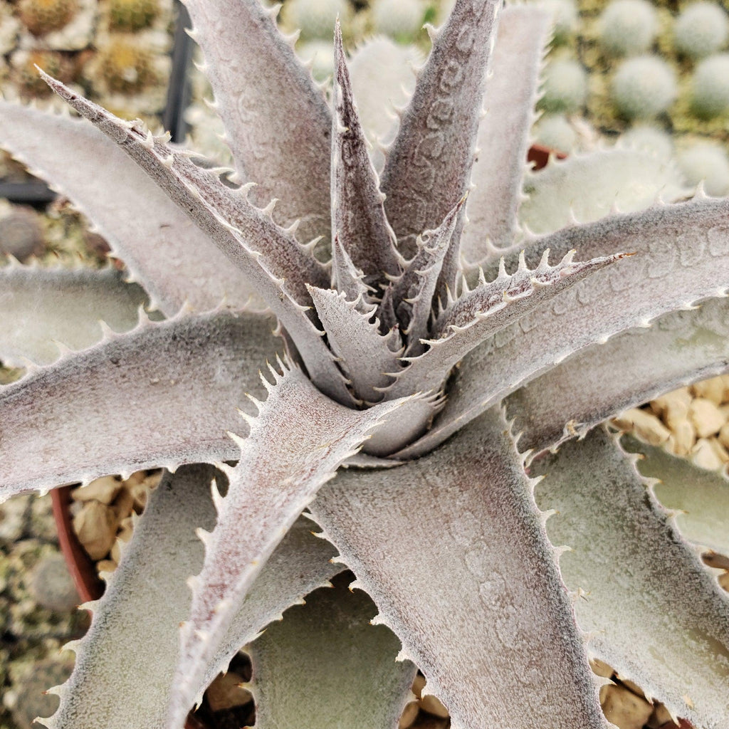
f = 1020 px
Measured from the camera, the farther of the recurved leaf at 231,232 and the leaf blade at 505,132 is the leaf blade.
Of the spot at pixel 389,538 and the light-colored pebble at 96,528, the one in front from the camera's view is the spot at pixel 389,538.
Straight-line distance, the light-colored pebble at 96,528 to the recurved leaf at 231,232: 133 mm.
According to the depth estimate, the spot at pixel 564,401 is 236 mm from the camera.
